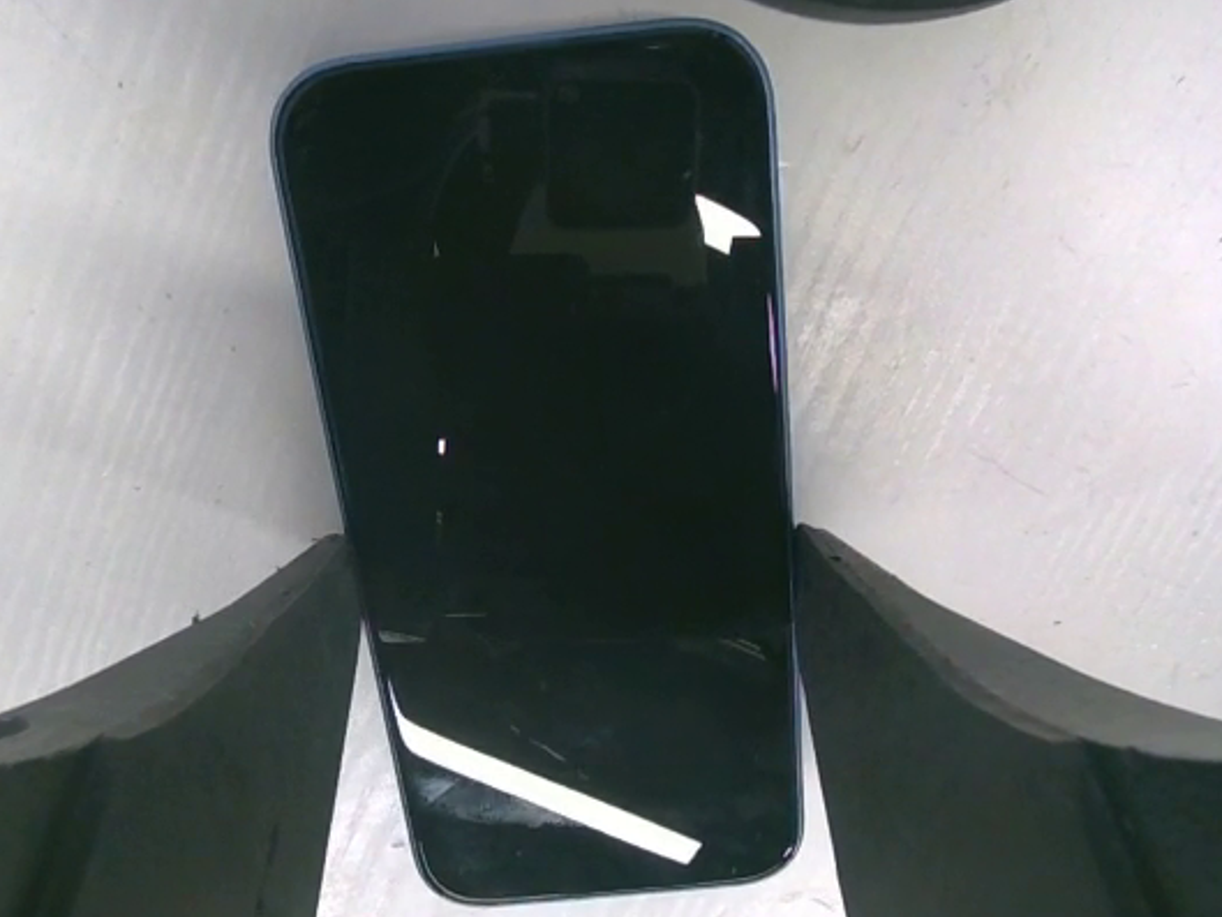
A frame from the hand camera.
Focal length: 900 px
width check, the phone vs 0.1 m: is it wider
[1] No
[2] Yes
1
How long is it, the phone?
[1] 0.095 m
[2] 0.147 m
2
Let me know the depth of the phone.
[1] 0.062 m
[2] 0.133 m
[3] 0.286 m
[4] 0.029 m
2
